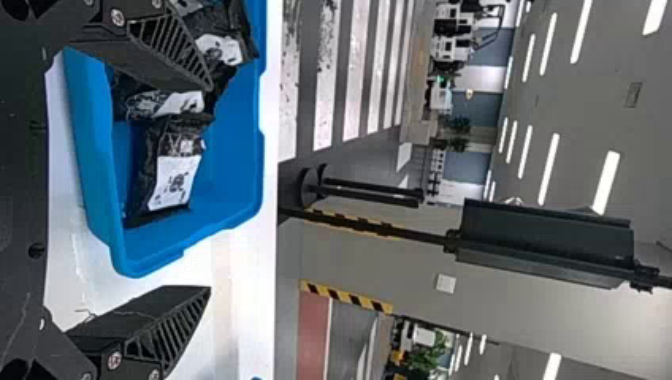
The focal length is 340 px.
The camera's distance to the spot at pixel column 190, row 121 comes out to 0.39 m.
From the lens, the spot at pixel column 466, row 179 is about 12.78 m away.
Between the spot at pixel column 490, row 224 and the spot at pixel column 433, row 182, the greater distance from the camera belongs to the spot at pixel column 433, row 182.
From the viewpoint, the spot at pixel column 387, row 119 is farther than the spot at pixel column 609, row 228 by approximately 3.85 m.
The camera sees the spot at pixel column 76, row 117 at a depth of 0.29 m.
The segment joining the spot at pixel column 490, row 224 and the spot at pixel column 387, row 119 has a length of 3.92 m.
